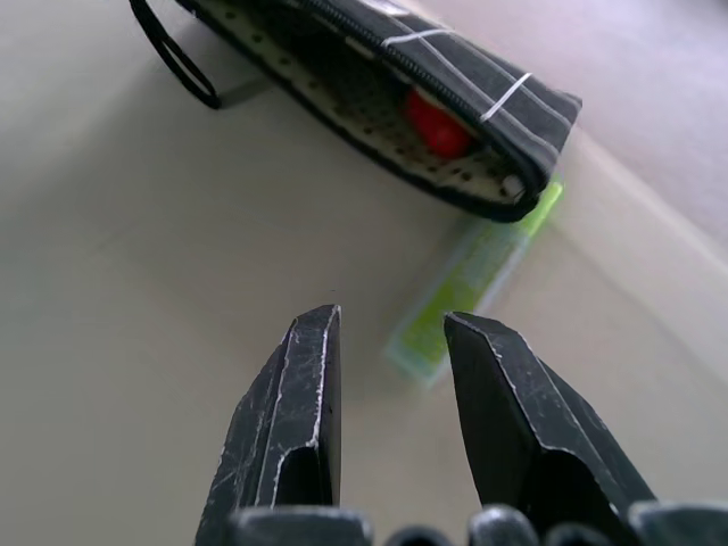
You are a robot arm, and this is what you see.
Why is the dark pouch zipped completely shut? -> The pouch isn't shut; it's open, and you can see inside it.
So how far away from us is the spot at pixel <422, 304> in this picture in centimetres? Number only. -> 19.1
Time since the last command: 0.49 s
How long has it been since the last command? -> It has been 0.49 s since the last command.
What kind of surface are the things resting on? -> They are on a plain, smooth, pale greyish surface.
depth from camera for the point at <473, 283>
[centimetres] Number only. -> 19.7
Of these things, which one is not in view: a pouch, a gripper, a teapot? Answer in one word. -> Teapot
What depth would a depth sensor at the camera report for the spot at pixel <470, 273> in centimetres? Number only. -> 19.9
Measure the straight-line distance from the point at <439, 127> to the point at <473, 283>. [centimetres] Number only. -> 6.9
